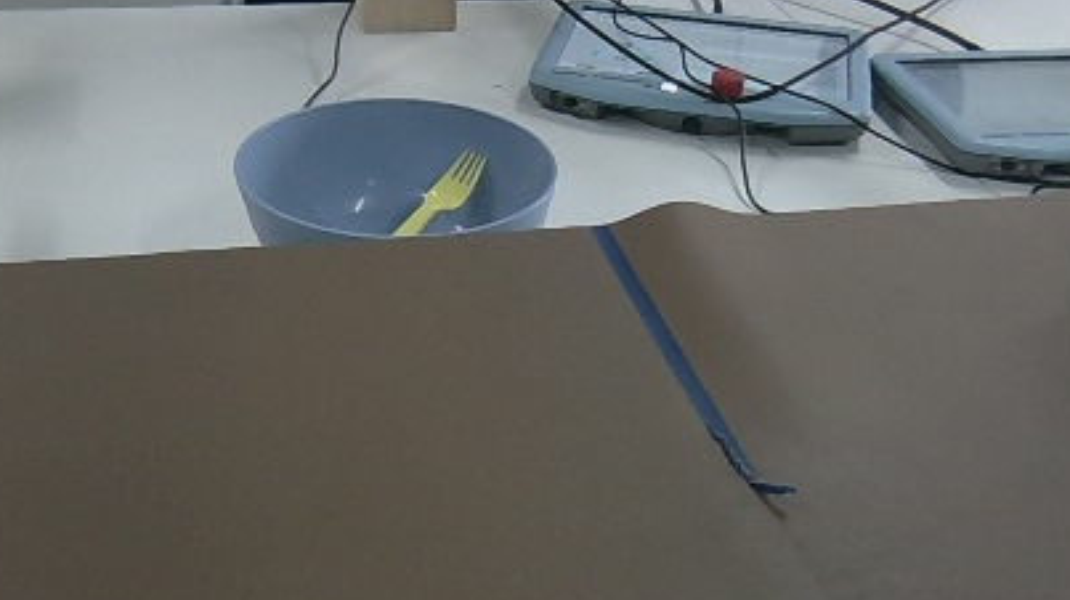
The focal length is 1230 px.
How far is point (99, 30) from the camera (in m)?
1.157
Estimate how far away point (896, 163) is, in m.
1.028
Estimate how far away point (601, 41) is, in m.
1.134
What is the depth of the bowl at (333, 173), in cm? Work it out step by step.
True size: about 19.6 cm
Opposite edges: (238, 178), (553, 157)
Apparent size = sqrt((553 - 238)^2 + (178 - 157)^2) = 316 px
Distance = focal length * true size / apparent size = 1230 * 19.6 / 316 = 76.3 cm
